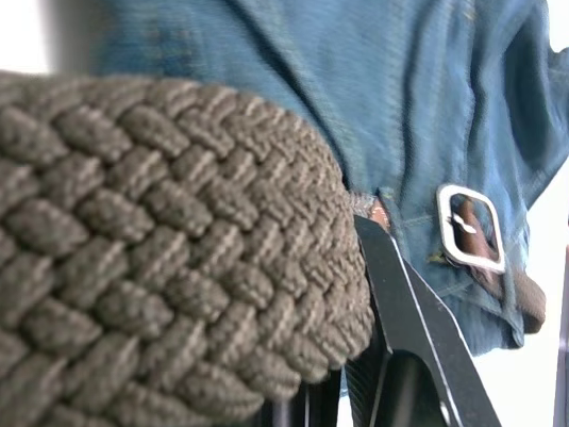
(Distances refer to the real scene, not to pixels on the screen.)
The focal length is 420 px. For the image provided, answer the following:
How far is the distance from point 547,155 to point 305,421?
1.208 feet

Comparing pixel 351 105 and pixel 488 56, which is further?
pixel 488 56

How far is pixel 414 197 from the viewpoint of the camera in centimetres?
20.3

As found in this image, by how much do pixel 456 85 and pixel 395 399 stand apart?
0.740 ft

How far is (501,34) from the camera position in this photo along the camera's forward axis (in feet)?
0.910

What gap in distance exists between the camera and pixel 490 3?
0.265 meters

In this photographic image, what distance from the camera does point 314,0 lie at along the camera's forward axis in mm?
151

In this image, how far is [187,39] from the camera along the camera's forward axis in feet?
0.356

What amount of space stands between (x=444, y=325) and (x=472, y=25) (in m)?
0.257

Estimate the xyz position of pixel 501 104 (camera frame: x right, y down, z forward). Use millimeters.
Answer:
(160, -80, 305)

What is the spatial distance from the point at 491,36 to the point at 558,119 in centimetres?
12.3

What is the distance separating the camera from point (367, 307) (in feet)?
0.204

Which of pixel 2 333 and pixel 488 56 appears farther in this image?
pixel 488 56

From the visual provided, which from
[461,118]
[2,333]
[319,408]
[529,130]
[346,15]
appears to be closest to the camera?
[2,333]

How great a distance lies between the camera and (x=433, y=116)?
0.720 feet

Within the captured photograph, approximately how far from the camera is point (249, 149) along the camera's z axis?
0.057 metres

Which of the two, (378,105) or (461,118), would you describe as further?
(461,118)

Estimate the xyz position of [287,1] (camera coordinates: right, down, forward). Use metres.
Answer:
(0.001, -0.071, 0.139)

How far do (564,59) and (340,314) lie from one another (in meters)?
0.390

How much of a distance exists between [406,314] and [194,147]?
0.039 meters

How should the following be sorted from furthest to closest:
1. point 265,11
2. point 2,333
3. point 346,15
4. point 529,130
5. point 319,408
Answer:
point 529,130, point 346,15, point 265,11, point 319,408, point 2,333

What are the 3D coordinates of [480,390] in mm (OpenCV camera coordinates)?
(26, 24, 55)

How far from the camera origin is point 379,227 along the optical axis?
77 mm
